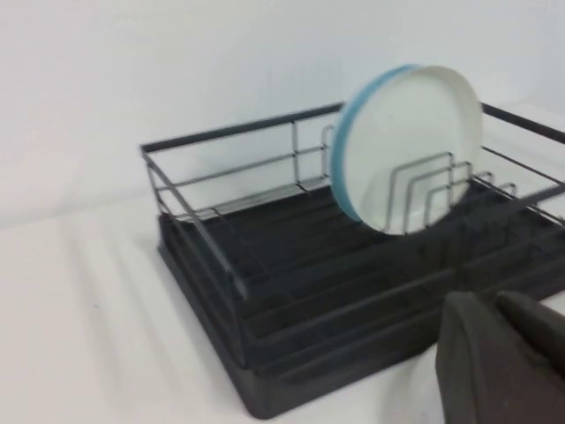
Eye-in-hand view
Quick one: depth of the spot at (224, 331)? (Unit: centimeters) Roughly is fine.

44

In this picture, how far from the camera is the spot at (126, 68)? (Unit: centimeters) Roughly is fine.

63

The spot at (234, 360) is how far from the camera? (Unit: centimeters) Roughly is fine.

41

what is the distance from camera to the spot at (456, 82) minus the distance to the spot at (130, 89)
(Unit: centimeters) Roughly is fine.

-9

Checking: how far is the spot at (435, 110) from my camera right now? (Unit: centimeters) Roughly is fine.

56

